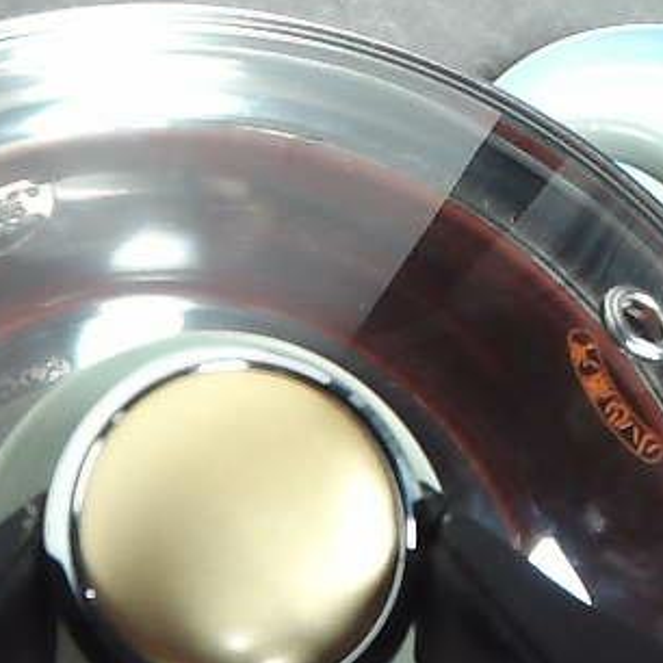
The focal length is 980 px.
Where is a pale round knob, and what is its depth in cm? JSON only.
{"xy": [241, 505], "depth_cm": 11.1}
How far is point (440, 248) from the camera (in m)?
0.21
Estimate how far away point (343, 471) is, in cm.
11.3
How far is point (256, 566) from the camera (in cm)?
10.8
